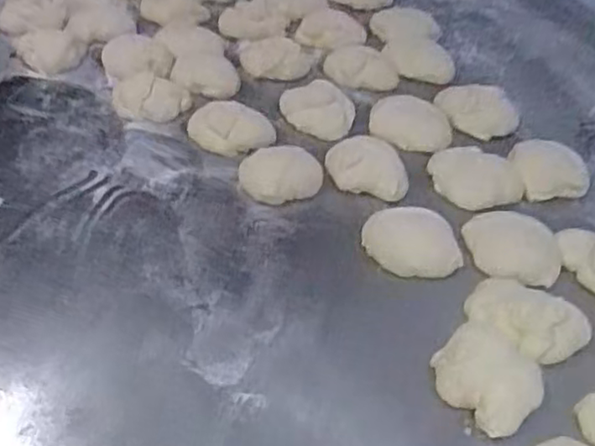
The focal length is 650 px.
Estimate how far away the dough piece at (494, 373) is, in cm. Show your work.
Edge pixels: (445, 342), (528, 416)
Physical size ≈ 12.0 cm
Apparent size = √((528 - 445)² + (416 - 342)²) = 111 px
Distance = focal length · physical size / apparent size = 650 · 12.0 / 111 = 70.3 cm
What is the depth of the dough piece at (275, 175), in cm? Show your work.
Edge pixels: (237, 175), (324, 175)
Physical size ≈ 12.1 cm
Apparent size = 324 - 237 = 87 px
Distance = focal length · physical size / apparent size = 650 · 12.1 / 87 = 90.4 cm
